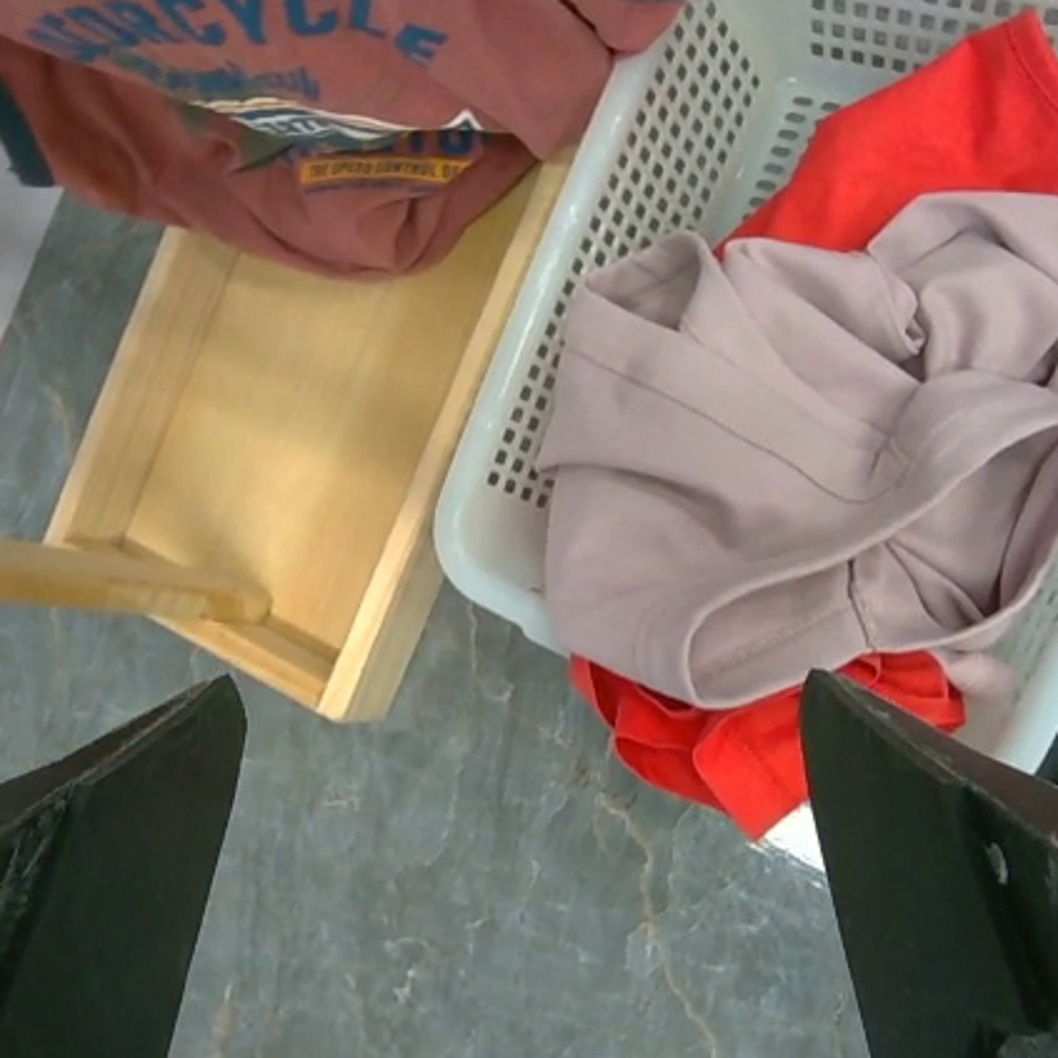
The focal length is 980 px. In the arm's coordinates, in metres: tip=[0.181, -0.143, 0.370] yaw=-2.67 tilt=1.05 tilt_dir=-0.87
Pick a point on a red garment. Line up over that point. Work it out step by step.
Red garment: pixel (991, 116)
Going straight down, the gripper lands at: (746, 694)
Error right in the image ≈ 0.098 m
Error up in the image ≈ 0.247 m
Image right, in the arm's axes = (cos(yaw), sin(yaw)) = (cos(-2.67), sin(-2.67)) = (-0.891, -0.454)
Image up, in the arm's axes = (-sin(yaw), cos(yaw)) = (0.454, -0.891)
Move = error right * image right + error up * image up = 0.098 * (-0.891, -0.454) + 0.247 * (0.454, -0.891) = (0.025, -0.265) m
New position = tip + move = (0.181, -0.143) + (0.025, -0.265) = (0.206, -0.408) m
Distance to move = sqrt(0.025^2 + (-0.265)^2) = 0.266 m
Lined up before moving (within 0.02 m)? 0.266 >= 0.02, so no
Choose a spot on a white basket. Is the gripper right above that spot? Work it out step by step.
White basket: pixel (701, 128)
Going straight down, the gripper lands at: (746, 694)
Error right in the image ≈ -0.029 m
Error up in the image ≈ 0.275 m
Image right, in the arm's axes = (cos(yaw), sin(yaw)) = (cos(-2.67), sin(-2.67)) = (-0.891, -0.454)
Image up, in the arm's axes = (-sin(yaw), cos(yaw)) = (0.454, -0.891)
Move = error right * image right + error up * image up = -0.029 * (-0.891, -0.454) + 0.275 * (0.454, -0.891) = (0.151, -0.232) m
New position = tip + move = (0.181, -0.143) + (0.151, -0.232) = (0.332, -0.375) m
Distance to move = sqrt(0.151^2 + (-0.232)^2) = 0.277 m
Lined up (within 0.02 m)? 0.277 >= 0.02, so no
